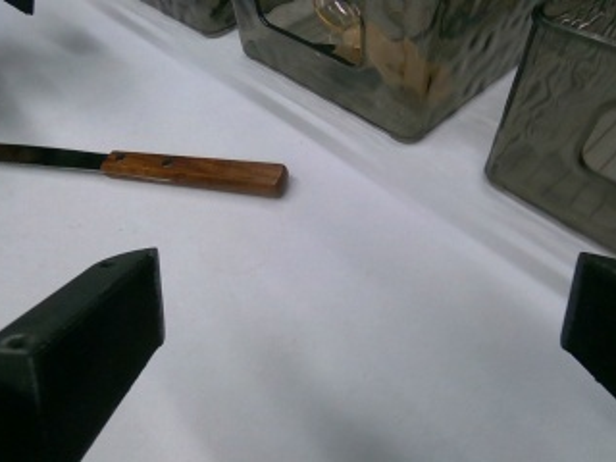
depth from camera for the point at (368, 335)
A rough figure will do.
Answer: Depth: 15 cm.
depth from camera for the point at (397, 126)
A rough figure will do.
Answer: Depth: 21 cm.
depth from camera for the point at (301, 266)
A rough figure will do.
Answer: Depth: 18 cm.
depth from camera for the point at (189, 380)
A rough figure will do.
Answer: Depth: 15 cm.
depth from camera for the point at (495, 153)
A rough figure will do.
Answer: Depth: 18 cm.
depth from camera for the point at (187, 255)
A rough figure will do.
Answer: Depth: 19 cm.
